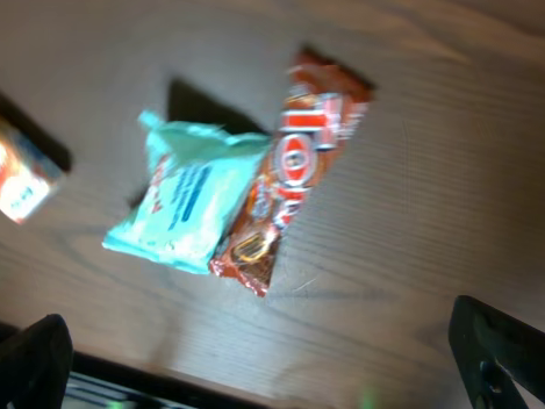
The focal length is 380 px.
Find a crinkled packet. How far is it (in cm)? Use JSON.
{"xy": [328, 99], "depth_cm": 22.1}
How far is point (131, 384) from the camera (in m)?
0.414
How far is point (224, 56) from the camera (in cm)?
23.3
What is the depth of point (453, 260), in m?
0.277
